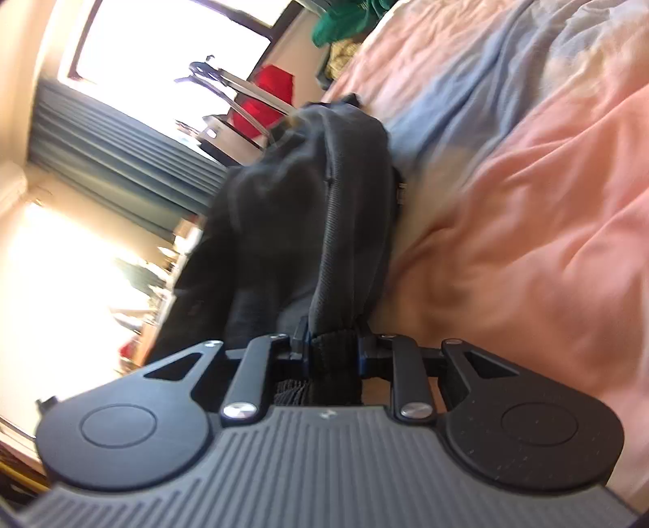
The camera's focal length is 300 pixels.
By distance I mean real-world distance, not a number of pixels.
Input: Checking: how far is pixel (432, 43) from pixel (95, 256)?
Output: 7 feet
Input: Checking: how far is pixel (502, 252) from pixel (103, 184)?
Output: 8 feet
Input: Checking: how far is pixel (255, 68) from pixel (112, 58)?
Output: 4 feet
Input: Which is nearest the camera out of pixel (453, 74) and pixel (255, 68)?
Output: pixel (453, 74)
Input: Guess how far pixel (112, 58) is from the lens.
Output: 5 feet
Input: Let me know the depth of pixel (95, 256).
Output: 5 feet
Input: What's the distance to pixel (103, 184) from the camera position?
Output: 6 feet
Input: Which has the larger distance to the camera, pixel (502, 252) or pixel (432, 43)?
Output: pixel (432, 43)
